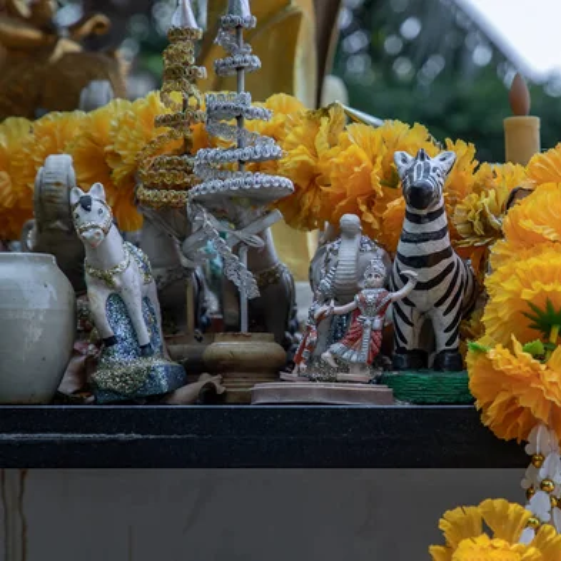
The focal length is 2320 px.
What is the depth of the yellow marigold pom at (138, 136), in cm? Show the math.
Edges: (159, 93), (110, 173)
True size ~ 7.6 cm
Apparent size = sqrt((159 - 110)**2 + (173 - 93)**2) = 94 px
Depth = focal length * true size / apparent size = 2320 * 7.6 / 94 = 187.6 cm
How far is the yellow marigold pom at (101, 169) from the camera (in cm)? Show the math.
Edges: (115, 99), (123, 230)
True size ~ 10.9 cm
Apparent size = sqrt((123 - 115)**2 + (230 - 99)**2) = 131 px
Depth = focal length * true size / apparent size = 2320 * 10.9 / 131 = 193.0 cm
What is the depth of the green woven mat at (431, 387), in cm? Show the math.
Edges: (378, 380), (469, 379)
True size ~ 6.6 cm
Apparent size = sqrt((469 - 378)**2 + (380 - 379)**2) = 91 px
Depth = focal length * true size / apparent size = 2320 * 6.6 / 91 = 168.3 cm
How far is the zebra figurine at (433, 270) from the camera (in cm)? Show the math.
Edges: (442, 151), (435, 369)
True size ~ 16.2 cm
Apparent size = sqrt((442 - 435)**2 + (369 - 151)**2) = 218 px
Depth = focal length * true size / apparent size = 2320 * 16.2 / 218 = 172.4 cm
